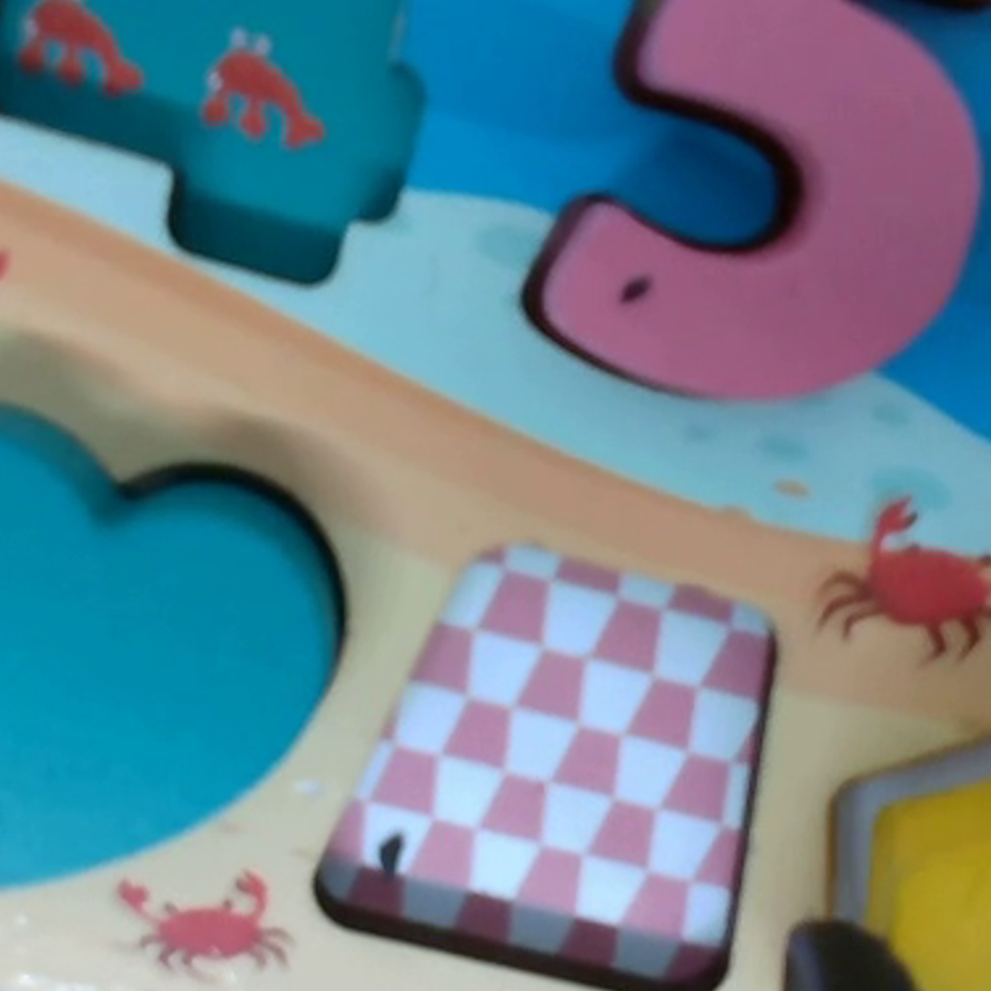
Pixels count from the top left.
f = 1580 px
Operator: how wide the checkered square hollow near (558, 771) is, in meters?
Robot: 0.024 meters
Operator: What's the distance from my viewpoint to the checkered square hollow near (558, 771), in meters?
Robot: 0.102 meters
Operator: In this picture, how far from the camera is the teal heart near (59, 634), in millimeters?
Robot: 89 millimeters
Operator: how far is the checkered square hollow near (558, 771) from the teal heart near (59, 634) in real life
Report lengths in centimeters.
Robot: 3.3 centimeters
